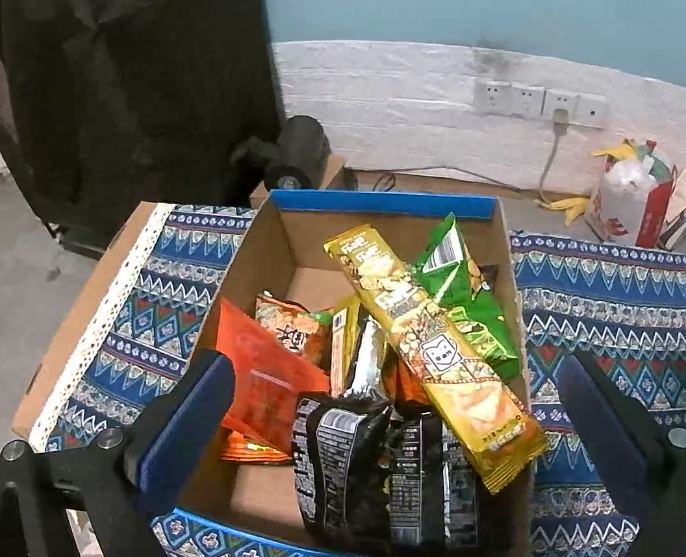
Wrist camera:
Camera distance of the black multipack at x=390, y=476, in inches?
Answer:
The black multipack at x=390, y=476 sits about 8.5 inches away.
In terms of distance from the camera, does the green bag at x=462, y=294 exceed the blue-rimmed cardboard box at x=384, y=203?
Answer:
No.
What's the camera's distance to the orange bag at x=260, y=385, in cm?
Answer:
Close to 24.5 centimetres.
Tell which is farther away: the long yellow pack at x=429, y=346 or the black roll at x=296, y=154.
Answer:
The black roll, by depth.
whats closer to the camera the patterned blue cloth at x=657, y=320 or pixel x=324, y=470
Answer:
The nearer one is pixel x=324, y=470.
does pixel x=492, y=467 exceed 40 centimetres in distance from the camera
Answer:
No.
